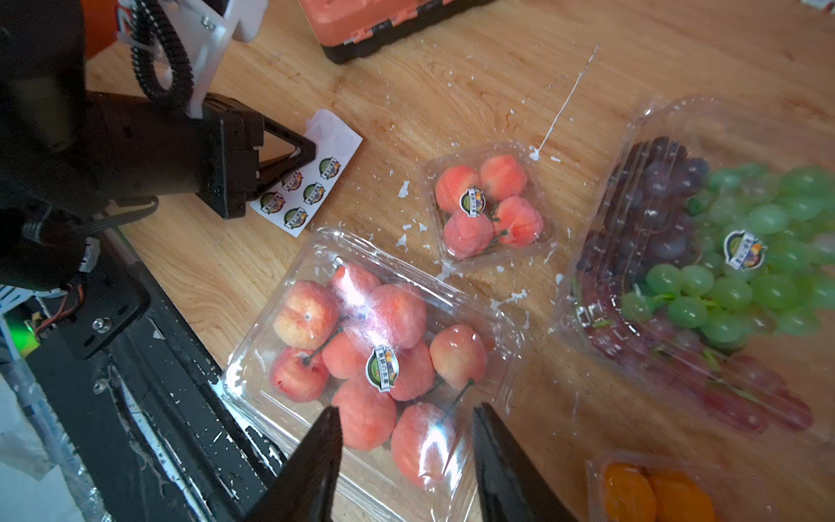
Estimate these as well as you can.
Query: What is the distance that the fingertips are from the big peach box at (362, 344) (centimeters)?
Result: Roughly 10.5cm.
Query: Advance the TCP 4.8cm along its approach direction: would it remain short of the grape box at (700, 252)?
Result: Yes
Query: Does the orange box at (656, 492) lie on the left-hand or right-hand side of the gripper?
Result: Right for the orange box at (656, 492).
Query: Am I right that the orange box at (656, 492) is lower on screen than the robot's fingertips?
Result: Yes.
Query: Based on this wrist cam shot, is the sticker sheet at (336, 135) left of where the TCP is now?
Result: Yes
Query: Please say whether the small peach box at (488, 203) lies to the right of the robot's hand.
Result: Yes
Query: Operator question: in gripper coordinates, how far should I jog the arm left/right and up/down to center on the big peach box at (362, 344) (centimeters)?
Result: It's 3.2cm to the left and 4.9cm down.
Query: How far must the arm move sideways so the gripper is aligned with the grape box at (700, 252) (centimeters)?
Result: It comes to 19.7cm to the right.
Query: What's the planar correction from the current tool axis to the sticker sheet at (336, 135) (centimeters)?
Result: It's 8.5cm to the left and 5.2cm up in the gripper's frame.
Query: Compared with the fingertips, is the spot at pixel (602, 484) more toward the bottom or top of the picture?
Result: The spot at pixel (602, 484) is closer to the bottom edge than the fingertips.
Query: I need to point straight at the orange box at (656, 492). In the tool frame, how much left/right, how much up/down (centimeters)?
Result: The sideways and vertical offset from the gripper's axis to the orange box at (656, 492) is 15.7cm to the right and 12.2cm down.
